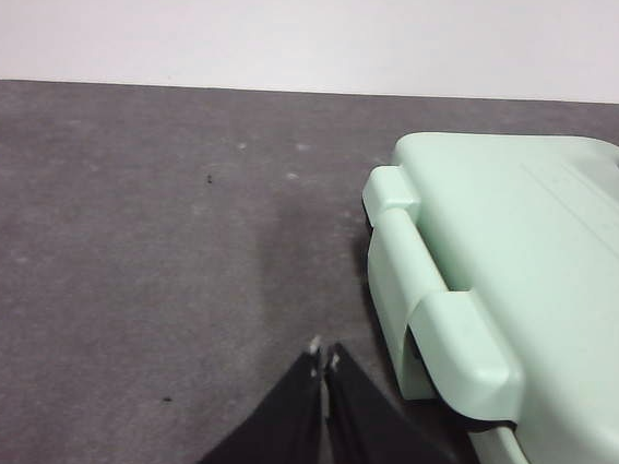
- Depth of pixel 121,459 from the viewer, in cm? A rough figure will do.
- About 22 cm.
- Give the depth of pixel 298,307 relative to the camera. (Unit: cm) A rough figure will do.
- About 31 cm.
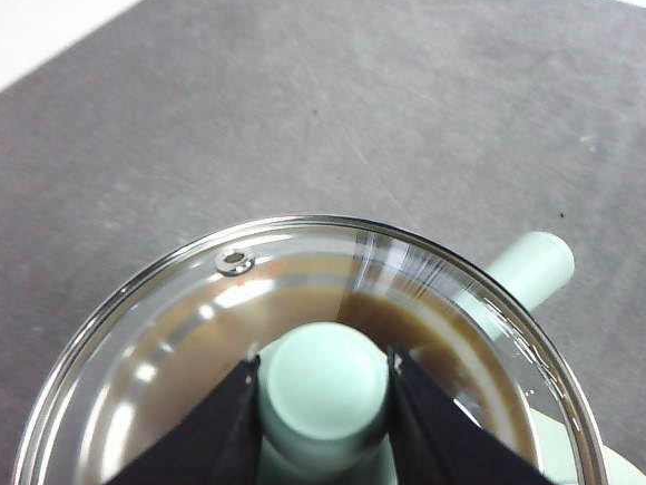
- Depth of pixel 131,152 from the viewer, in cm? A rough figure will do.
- About 46 cm.
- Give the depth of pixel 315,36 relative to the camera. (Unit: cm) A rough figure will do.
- About 57 cm.
